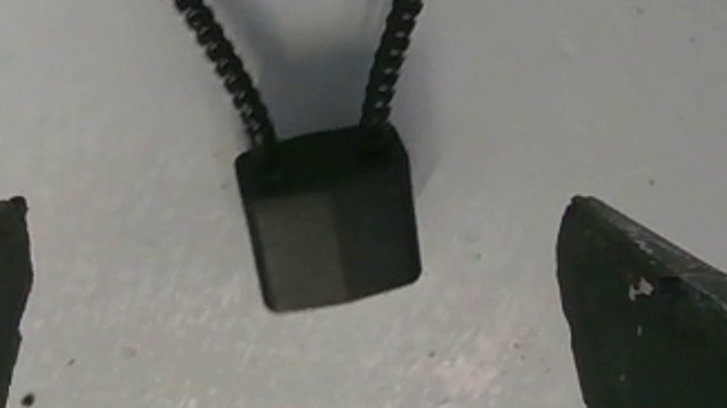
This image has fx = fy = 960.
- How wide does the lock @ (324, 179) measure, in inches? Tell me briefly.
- The width across the lock @ (324, 179) works out to 1.3 inches.
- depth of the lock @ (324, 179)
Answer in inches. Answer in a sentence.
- The photo places the lock @ (324, 179) at a depth of 7.1 inches.
